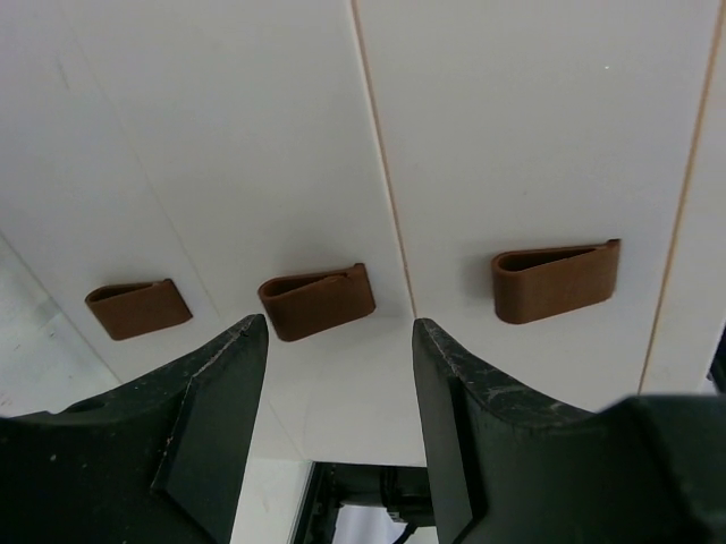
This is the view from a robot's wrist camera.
From the viewpoint of this photo, the surface at (196, 500) is 8.5 cm away.
The distance of the surface at (553, 237) from the surface at (211, 62) is about 10.8 cm.
The camera sees the surface at (379, 56) at a depth of 10.9 cm.
